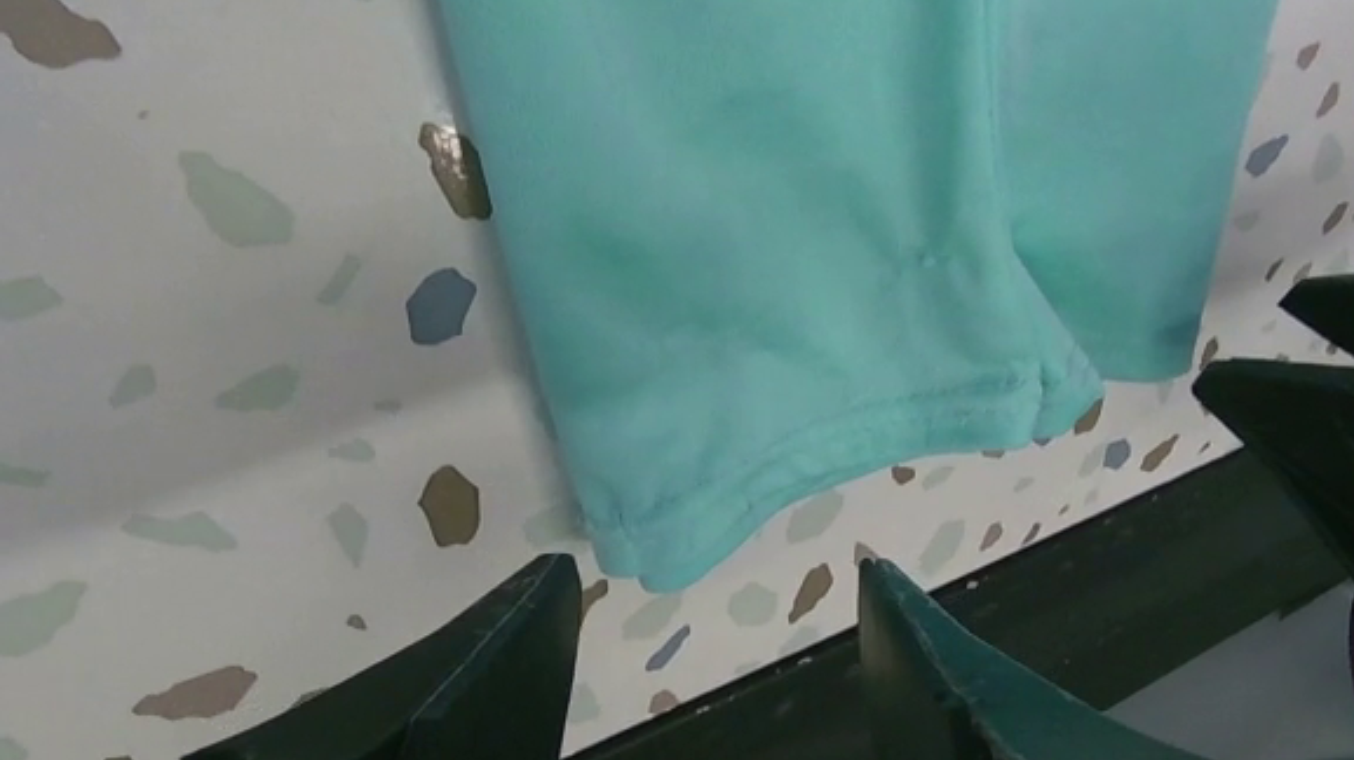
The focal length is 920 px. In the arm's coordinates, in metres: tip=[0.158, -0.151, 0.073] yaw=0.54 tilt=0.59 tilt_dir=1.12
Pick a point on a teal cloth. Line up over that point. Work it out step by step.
Teal cloth: pixel (789, 92)
Spot straight below the gripper: (589, 413)
Gap right in the picture ≈ 0.050 m
Gap up in the picture ≈ 0.059 m
Picture right, in the arm's axes = (cos(yaw), sin(yaw)) = (cos(0.54), sin(0.54)) = (0.858, 0.514)
Picture up, in the arm's axes = (-sin(yaw), cos(yaw)) = (-0.514, 0.858)
Move = gap right · picture right + gap up · picture up = 0.050 · (0.858, 0.514) + 0.059 · (-0.514, 0.858) = (0.013, 0.076) m
Target = tip + move = (0.158, -0.151) + (0.013, 0.076) = (0.171, -0.075) m
Distance to move = √(0.013² + 0.076²) = 0.077 m
Already lined up (within 0.02 m)? 0.077 ≥ 0.02, so no
